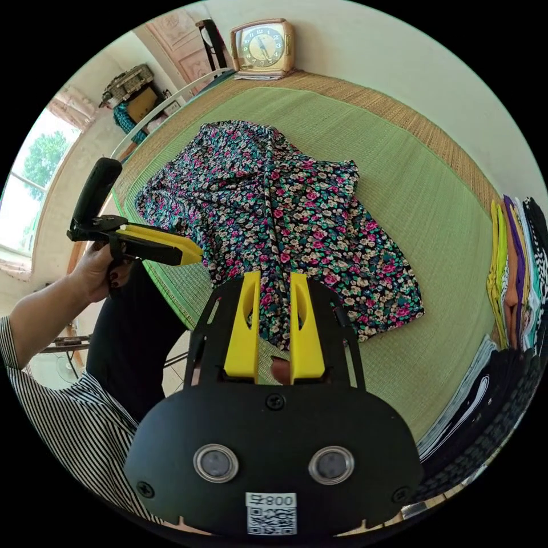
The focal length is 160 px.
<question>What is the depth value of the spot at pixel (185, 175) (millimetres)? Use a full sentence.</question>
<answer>Measured from the camera, the spot at pixel (185, 175) is 267 mm away.</answer>
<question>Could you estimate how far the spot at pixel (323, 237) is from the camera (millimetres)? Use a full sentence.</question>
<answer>The camera is separated from the spot at pixel (323, 237) by 207 mm.</answer>
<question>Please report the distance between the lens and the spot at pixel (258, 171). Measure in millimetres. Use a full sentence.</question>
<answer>Along the camera's viewing axis, the spot at pixel (258, 171) is 234 mm out.</answer>
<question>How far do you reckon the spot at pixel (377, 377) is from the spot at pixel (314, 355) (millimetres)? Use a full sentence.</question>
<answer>Measured point to point, the spot at pixel (377, 377) and the spot at pixel (314, 355) are 201 mm apart.</answer>
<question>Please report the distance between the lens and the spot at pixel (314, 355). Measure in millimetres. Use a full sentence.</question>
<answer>In camera coordinates, the spot at pixel (314, 355) has a depth of 65 mm.</answer>
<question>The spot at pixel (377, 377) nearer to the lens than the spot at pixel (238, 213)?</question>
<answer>yes</answer>
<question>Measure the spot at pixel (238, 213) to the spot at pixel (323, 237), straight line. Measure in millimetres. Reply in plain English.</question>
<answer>Straight-line distance, the spot at pixel (238, 213) to the spot at pixel (323, 237): 140 mm.</answer>
